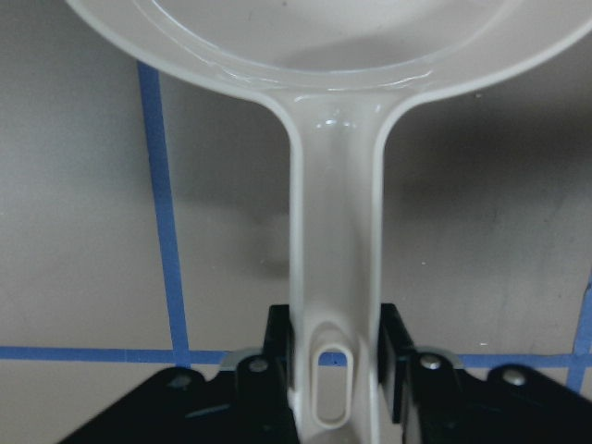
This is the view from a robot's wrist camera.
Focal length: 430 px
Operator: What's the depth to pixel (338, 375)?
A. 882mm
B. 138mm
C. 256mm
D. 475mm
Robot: C
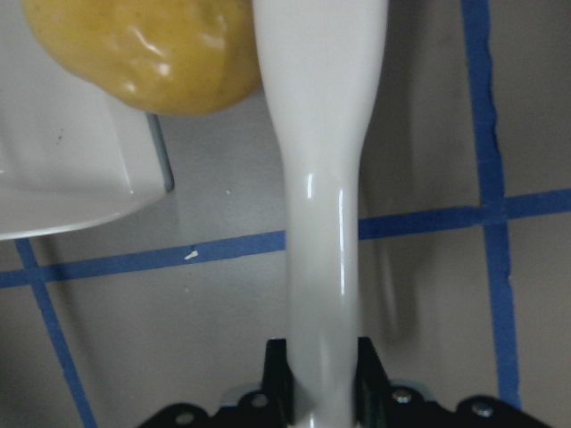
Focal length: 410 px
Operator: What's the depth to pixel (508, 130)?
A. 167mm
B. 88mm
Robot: A
